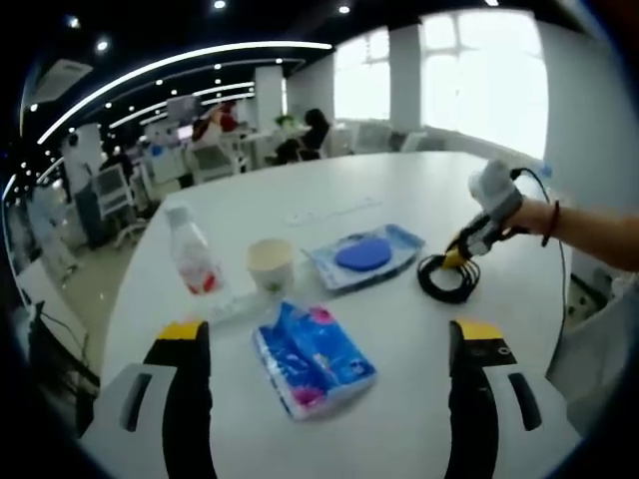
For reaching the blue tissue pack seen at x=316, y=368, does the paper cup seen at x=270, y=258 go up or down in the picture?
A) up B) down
B
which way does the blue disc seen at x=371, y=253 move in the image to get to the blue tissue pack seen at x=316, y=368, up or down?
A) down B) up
A
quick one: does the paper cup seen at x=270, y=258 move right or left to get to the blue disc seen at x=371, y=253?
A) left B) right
B
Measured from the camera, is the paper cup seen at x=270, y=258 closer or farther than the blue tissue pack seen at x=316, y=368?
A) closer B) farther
B
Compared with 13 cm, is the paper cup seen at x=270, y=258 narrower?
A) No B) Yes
B
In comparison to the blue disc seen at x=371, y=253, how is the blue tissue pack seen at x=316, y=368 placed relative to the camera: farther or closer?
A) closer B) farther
A
